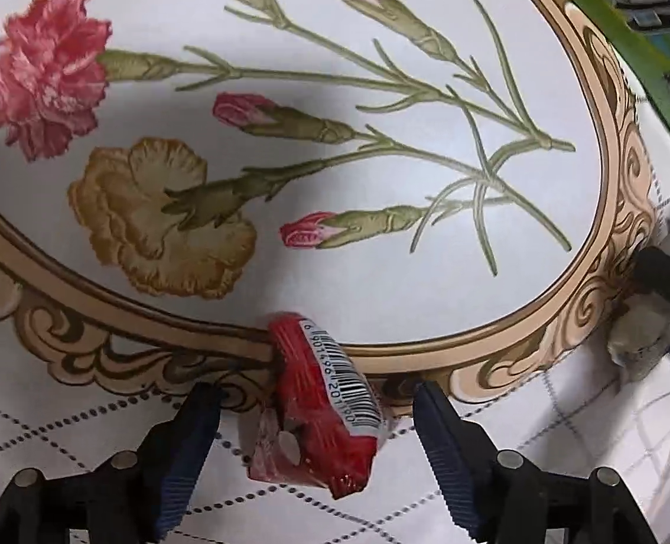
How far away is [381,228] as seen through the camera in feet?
0.334

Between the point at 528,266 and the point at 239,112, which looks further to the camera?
the point at 528,266

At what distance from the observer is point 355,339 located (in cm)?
11.1

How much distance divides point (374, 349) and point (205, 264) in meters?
0.058

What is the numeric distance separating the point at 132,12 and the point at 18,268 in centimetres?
8.0

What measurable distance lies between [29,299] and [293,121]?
95 mm

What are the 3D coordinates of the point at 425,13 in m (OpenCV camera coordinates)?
(0.027, -0.073, 0.082)

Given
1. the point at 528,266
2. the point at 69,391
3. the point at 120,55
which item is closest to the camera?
the point at 120,55

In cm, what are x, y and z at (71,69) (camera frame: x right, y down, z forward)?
(-6.7, -5.4, 6.5)

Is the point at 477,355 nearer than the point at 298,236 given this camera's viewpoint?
No

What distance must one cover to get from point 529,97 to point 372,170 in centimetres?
6.2

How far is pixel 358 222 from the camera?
0.100 m

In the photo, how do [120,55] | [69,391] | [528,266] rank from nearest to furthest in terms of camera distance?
[120,55] < [69,391] < [528,266]

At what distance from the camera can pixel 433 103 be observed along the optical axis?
9.2 centimetres

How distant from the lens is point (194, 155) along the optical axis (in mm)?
84

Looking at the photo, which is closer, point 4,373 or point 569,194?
point 4,373

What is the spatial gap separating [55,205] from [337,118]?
81 mm

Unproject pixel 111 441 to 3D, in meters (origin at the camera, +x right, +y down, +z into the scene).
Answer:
(-0.079, 0.060, 0.102)

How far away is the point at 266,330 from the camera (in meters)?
0.104

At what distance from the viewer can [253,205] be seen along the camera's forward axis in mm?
92

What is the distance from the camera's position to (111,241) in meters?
0.085

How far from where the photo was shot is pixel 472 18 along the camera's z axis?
8.5 centimetres
